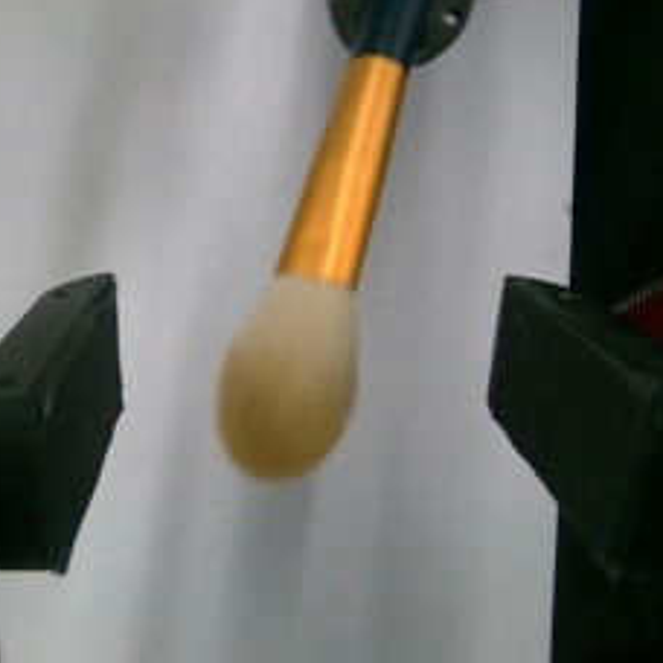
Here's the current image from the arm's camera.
Straight-line distance, the makeup brush @ (x=289, y=364) to the gold shaft @ (x=332, y=222): three centimetres.
